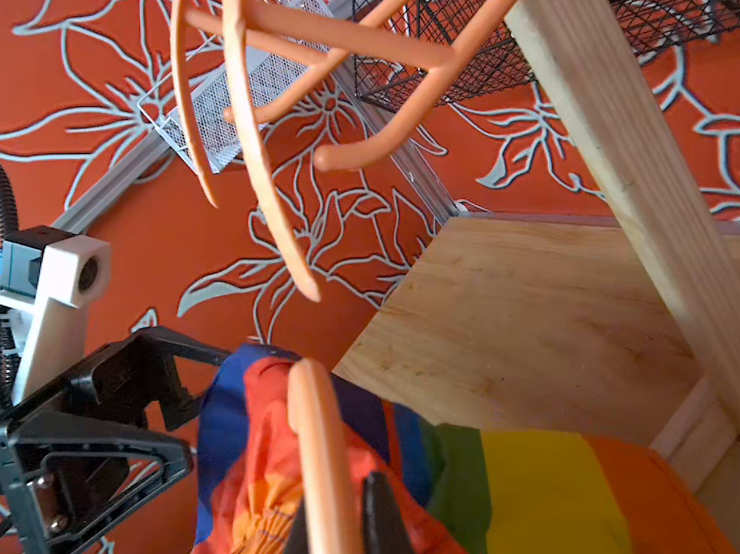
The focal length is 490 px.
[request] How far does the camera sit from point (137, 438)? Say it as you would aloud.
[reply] twenty-four centimetres
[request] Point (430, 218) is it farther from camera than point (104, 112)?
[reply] yes
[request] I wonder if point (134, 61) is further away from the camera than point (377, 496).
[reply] yes
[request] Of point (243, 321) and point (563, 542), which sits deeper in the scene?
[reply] point (243, 321)
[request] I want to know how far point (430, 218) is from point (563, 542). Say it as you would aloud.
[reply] seventy-one centimetres
